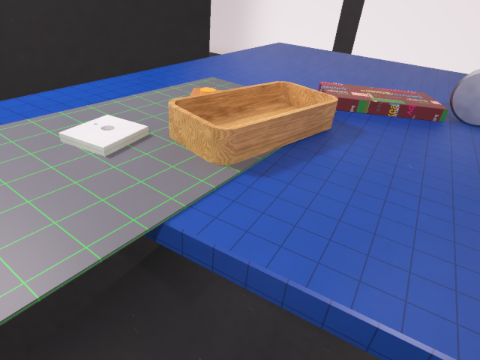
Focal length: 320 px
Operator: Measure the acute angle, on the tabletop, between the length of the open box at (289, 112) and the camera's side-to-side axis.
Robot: 43°
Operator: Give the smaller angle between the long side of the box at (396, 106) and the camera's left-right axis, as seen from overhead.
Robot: 5°
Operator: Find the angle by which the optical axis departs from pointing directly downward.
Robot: 59°
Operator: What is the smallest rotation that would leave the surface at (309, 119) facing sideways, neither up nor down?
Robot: 0°
